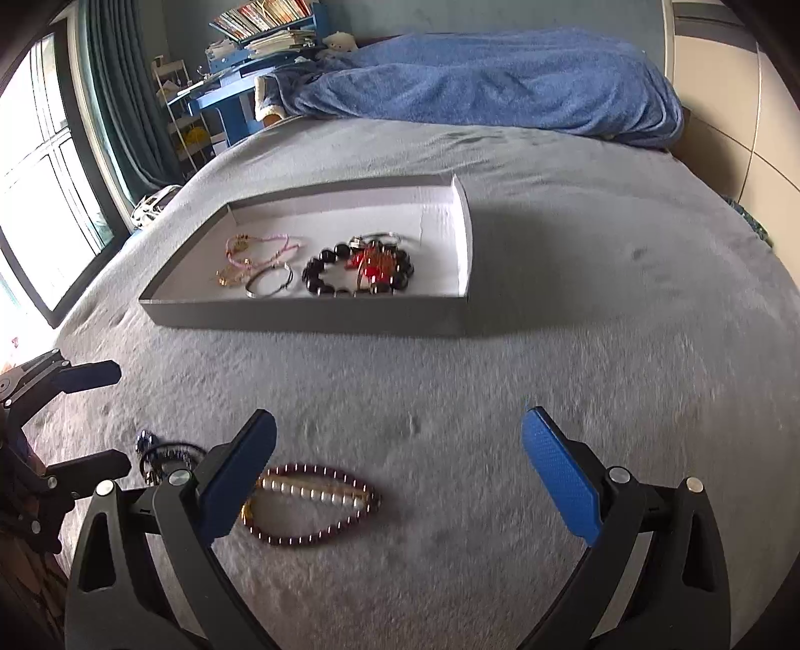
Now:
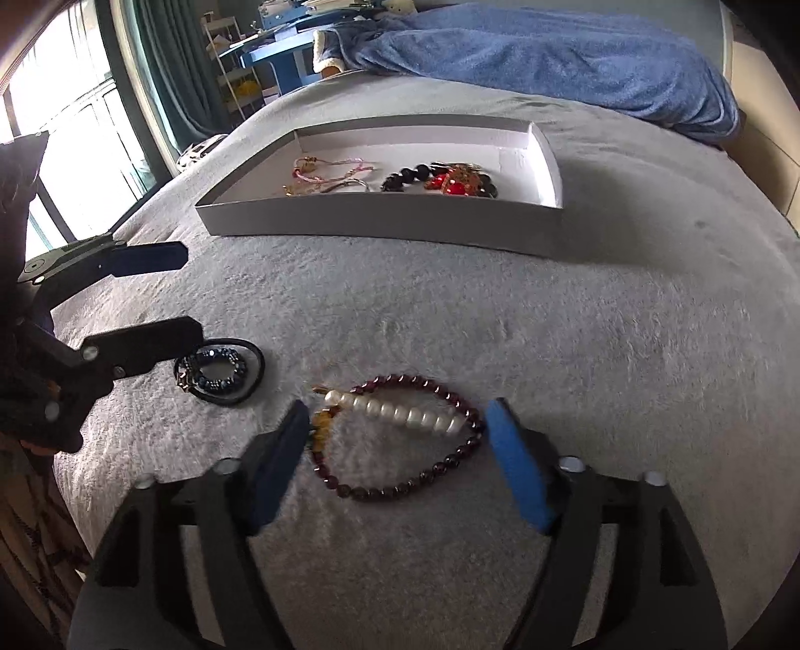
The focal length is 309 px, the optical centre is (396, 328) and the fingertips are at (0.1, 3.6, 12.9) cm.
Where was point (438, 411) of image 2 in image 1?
[344, 492]
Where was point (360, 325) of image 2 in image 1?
[285, 428]
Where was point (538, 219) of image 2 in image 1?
[445, 306]
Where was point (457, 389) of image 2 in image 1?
[369, 484]
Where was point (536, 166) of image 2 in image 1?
[457, 226]
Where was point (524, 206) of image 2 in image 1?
[429, 298]
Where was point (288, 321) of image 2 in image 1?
[226, 424]
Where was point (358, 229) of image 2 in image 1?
[281, 327]
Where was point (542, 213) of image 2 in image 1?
[448, 301]
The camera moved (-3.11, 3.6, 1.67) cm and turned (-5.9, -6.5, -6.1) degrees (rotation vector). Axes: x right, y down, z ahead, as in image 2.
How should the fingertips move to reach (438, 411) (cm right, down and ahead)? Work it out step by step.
In image 1: (344, 492)
Lens distortion: too large to triangulate
Depth by eye ≈ 12.5 cm
Right of the camera = (x - centre x) × depth / focal length = (438 - 396) × 12.5 / 309 = 1.7 cm
Down from the camera = (y - centre y) × depth / focal length = (411 - 328) × 12.5 / 309 = 3.4 cm
From the fingertips = (right, down, depth) - fingertips = (1.7, 3.4, 12.5) - (0.1, 3.6, 12.9) = (1.6, -0.2, -0.4) cm
Is that point where the fingertips would close? yes
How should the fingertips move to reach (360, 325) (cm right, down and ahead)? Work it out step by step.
In image 1: (285, 428)
Lens distortion: too large to triangulate
Depth by eye ≈ 15.8 cm
Right of the camera = (x - centre x) × depth / focal length = (360 - 396) × 15.8 / 309 = -1.8 cm
Down from the camera = (y - centre y) × depth / focal length = (325 - 328) × 15.8 / 309 = -0.2 cm
From the fingertips = (right, down, depth) - fingertips = (-1.8, -0.2, 15.8) - (0.1, 3.6, 12.9) = (-1.9, -3.8, 2.9) cm
Is that point where the fingertips would close? no
